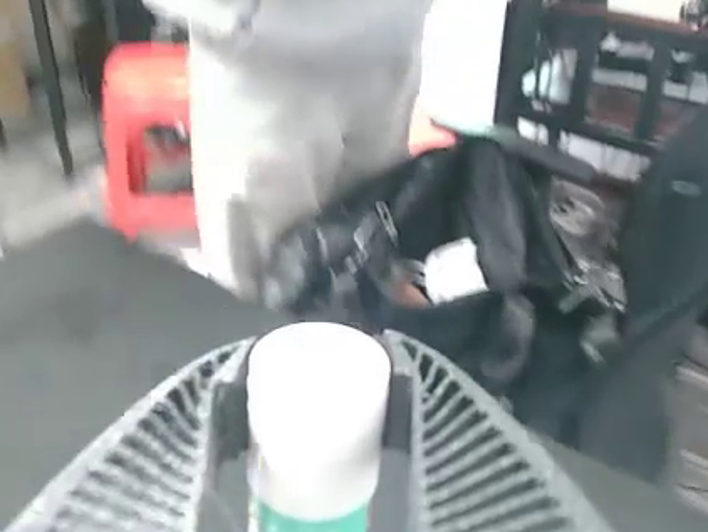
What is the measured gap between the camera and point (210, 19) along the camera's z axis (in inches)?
26.66

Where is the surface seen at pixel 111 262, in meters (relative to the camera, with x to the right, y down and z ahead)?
(-0.218, -0.003, 0.686)

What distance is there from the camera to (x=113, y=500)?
9.3cm

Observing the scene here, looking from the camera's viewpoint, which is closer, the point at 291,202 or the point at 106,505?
the point at 106,505

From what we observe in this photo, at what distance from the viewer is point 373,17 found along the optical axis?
0.726 m

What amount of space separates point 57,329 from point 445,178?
497 mm

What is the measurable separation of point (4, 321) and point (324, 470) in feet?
1.896

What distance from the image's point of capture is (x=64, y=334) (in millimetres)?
612

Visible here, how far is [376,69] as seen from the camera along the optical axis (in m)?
0.798

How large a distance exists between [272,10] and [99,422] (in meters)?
0.384

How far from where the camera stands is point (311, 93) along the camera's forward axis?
0.784 meters

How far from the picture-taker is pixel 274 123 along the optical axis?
2.618 feet

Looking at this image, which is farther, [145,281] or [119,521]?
[145,281]

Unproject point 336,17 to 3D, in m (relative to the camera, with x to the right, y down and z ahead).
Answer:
(-0.017, -0.235, 0.708)

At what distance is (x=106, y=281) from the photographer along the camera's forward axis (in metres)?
0.666

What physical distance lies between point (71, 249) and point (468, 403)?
0.654 m

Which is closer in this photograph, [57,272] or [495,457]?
[495,457]

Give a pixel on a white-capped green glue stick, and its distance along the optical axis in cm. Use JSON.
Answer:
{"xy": [314, 499], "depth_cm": 12.2}
